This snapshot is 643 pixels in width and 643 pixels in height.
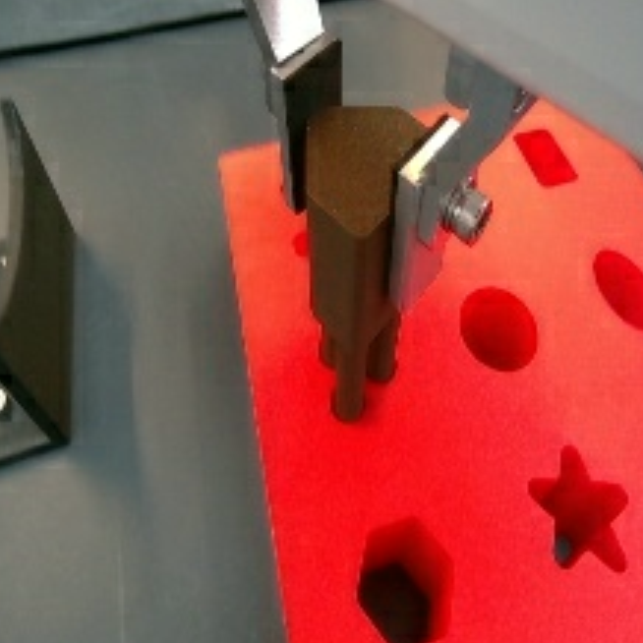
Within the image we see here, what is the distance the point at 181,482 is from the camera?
23.0 cm

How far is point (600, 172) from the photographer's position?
0.831 ft

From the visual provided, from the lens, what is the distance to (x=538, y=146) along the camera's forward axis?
10.85 inches

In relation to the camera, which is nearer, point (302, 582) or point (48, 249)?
point (302, 582)

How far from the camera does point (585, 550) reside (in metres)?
0.181

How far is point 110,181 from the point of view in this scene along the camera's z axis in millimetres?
328

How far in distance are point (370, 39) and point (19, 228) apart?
0.987 ft

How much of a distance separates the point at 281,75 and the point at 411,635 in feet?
0.580

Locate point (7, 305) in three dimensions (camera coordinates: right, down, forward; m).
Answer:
(-0.137, -0.005, 0.202)

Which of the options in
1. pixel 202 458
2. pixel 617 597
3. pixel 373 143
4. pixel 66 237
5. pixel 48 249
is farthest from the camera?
pixel 66 237

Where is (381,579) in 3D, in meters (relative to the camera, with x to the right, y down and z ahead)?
(0.028, 0.089, 0.208)

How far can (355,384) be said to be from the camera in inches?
6.70

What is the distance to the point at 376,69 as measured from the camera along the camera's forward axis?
0.385 metres

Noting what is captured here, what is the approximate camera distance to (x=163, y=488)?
0.752 feet

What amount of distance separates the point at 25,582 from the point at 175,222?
17.5cm

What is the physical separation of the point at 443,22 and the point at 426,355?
0.454 feet

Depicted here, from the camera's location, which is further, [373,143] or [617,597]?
[617,597]

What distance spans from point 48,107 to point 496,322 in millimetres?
357

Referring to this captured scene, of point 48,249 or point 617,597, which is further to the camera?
point 48,249

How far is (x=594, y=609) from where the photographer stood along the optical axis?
0.155 meters

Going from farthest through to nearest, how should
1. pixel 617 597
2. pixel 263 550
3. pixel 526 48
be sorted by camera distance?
pixel 263 550 → pixel 617 597 → pixel 526 48

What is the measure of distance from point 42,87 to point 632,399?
0.439 metres

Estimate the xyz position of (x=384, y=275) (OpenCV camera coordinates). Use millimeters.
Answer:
(19, -10, 134)
